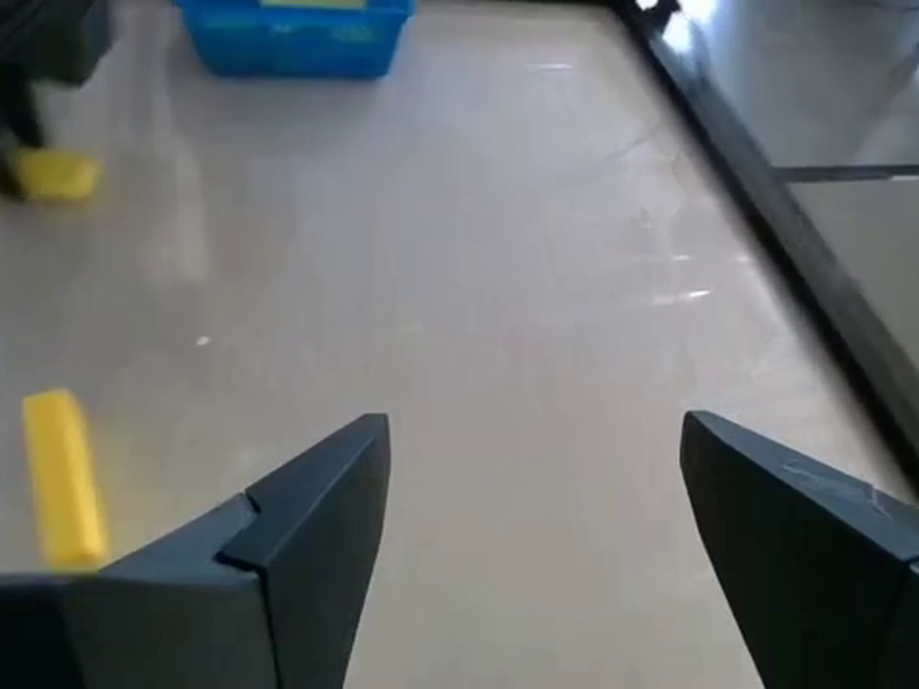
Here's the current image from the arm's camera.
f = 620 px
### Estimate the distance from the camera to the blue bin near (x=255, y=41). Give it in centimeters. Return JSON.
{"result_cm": 40.5}

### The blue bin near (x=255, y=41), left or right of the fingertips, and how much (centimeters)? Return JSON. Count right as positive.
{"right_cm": -16.6}

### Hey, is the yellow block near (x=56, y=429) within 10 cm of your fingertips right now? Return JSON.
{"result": false}

